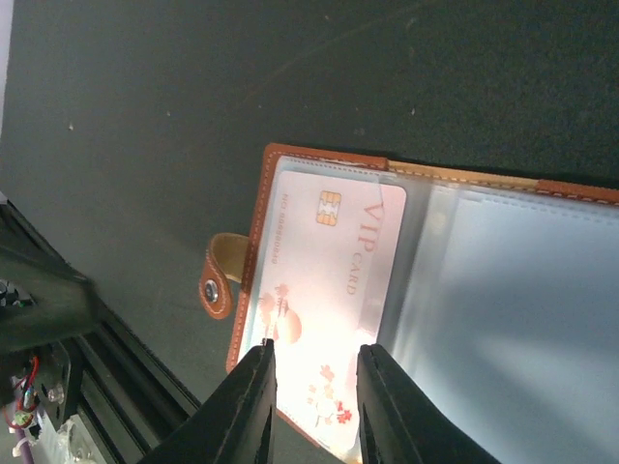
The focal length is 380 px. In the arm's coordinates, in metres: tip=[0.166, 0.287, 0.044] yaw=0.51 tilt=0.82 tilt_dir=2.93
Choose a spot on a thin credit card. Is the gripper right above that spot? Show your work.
Thin credit card: pixel (332, 232)
Going straight down, the gripper lands at: (376, 342)
Gap right in the image ≈ -0.016 m
Gap up in the image ≈ 0.035 m
Image right, in the arm's axes = (cos(yaw), sin(yaw)) = (cos(0.51), sin(0.51)) = (0.873, 0.488)
Image up, in the arm's axes = (-sin(yaw), cos(yaw)) = (-0.488, 0.873)
Move = gap right * image right + gap up * image up = -0.016 * (0.873, 0.488) + 0.035 * (-0.488, 0.873) = (-0.031, 0.023) m
New position = tip + move = (0.166, 0.287) + (-0.031, 0.023) = (0.135, 0.310) m
Distance to move = sqrt((-0.031)^2 + 0.023^2) = 0.039 m
Lined up (within 0.02 m)? 0.039 >= 0.02, so no
